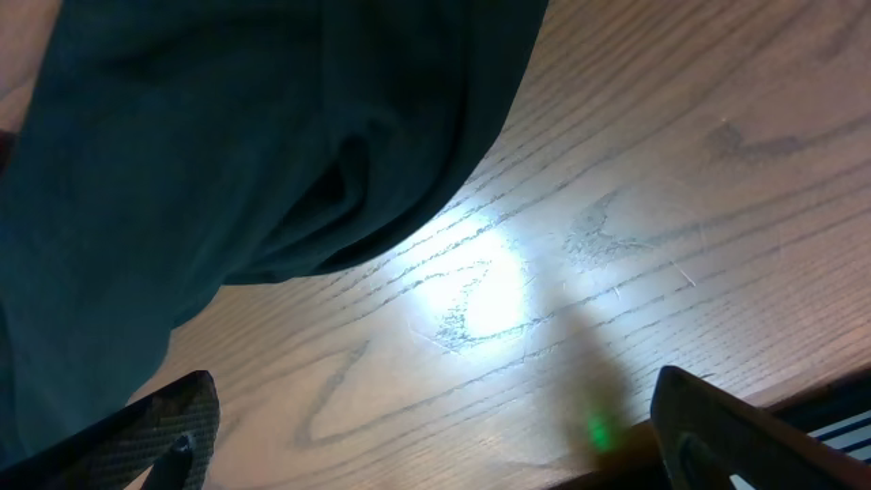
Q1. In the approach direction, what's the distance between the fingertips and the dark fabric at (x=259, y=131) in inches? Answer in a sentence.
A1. It's 5.3 in.

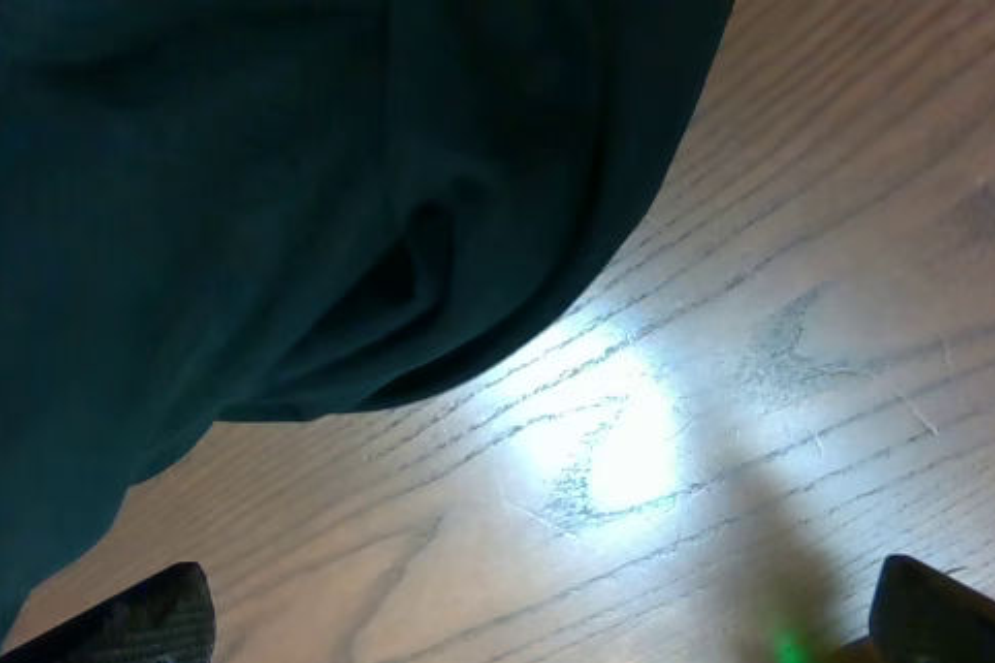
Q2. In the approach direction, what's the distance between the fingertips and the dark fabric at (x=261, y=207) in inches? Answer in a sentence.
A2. It's 4.9 in.

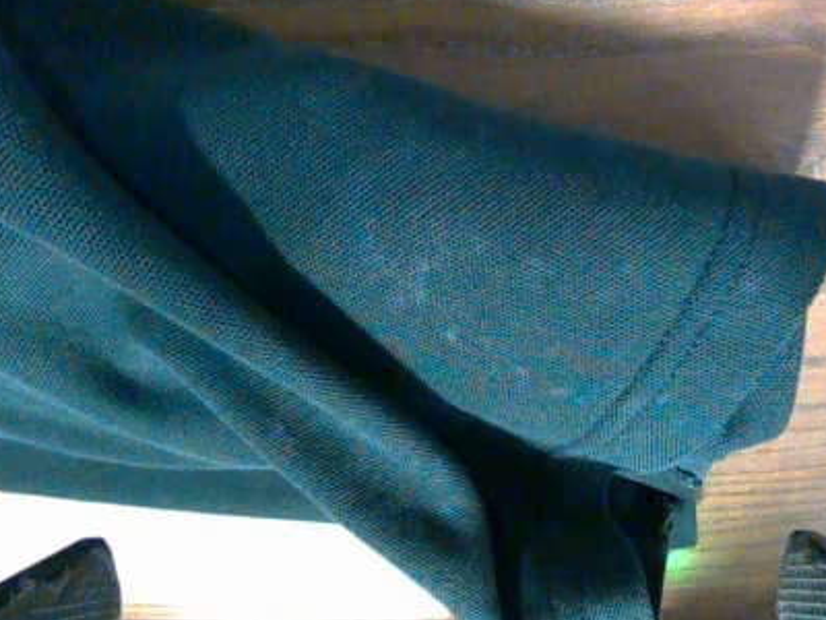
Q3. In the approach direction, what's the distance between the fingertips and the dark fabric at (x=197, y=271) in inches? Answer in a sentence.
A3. It's 1.8 in.

